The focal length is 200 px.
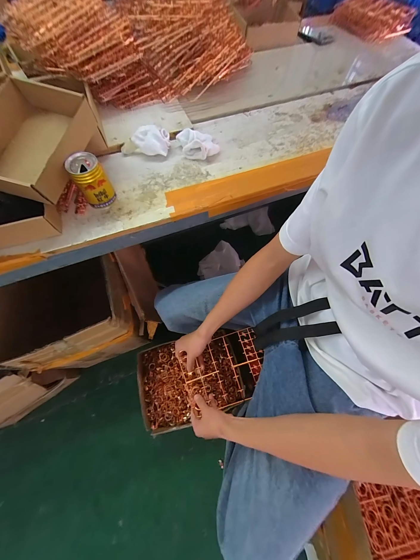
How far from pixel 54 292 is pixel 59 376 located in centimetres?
37.2

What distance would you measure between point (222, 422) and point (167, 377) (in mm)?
360

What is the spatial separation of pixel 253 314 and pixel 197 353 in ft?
0.56

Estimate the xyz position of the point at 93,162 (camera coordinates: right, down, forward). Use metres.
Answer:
(-0.225, -0.226, 0.389)

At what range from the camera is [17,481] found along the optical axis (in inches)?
30.51

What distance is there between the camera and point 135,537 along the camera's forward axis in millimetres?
733

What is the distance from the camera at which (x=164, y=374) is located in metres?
0.74

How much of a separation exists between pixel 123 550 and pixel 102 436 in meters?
0.36

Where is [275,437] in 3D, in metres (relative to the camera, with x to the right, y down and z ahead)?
(0.113, 0.271, 0.347)

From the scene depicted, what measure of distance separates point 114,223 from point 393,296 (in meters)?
0.49

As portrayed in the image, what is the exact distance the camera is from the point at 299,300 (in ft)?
1.45

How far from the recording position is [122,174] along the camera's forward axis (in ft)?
1.62

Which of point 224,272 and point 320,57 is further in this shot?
point 224,272

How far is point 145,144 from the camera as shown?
1.614 ft

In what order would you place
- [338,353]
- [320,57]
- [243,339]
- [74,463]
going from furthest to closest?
[74,463] > [320,57] > [243,339] > [338,353]

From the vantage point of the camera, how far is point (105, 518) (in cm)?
74.7

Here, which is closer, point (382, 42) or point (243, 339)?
point (243, 339)

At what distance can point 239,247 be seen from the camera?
1.15 metres

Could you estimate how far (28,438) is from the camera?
32.52 inches

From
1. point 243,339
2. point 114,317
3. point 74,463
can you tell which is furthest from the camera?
point 74,463

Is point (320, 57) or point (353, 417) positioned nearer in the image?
point (353, 417)

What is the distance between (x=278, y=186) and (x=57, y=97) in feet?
1.64

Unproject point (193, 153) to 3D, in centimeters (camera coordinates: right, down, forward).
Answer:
(-4.1, -31.5, 50.4)
